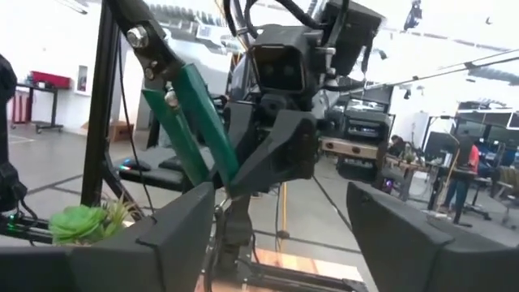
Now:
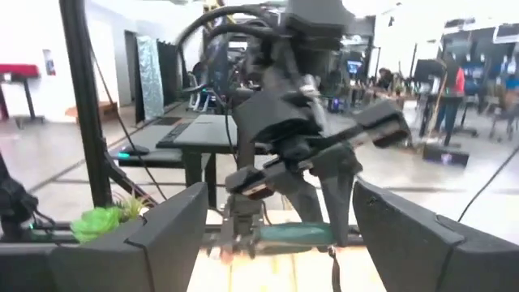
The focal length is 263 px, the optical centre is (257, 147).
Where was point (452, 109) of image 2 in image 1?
[463, 186]
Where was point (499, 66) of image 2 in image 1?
[513, 153]
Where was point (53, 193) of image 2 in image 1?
[48, 199]
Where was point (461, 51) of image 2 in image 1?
[475, 132]
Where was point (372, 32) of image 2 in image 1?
[388, 101]
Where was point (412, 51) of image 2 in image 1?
[425, 124]
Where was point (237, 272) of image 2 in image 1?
out of view
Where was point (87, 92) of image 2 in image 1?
[105, 92]
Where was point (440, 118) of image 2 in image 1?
[451, 193]
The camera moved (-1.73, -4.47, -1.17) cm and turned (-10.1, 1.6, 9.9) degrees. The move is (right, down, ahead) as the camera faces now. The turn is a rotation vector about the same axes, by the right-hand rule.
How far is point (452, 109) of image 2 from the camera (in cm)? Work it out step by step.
Same point in image 1: (463, 186)
Lens distortion: small
Corrected for the turn = (463, 186) rotated by (10.1, -1.6, -9.9) degrees = (451, 105)
Parallax in y = 105 − 109 = -4 px, too small to triangulate
Depth ≈ 393.2 cm
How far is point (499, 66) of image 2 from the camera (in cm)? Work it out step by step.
Same point in image 1: (513, 153)
Lens distortion: small
Corrected for the turn = (513, 153) rotated by (10.1, -1.6, -9.9) degrees = (499, 63)
Parallax in y = 63 − 66 = -3 px, too small to triangulate
Depth ≈ 477.2 cm
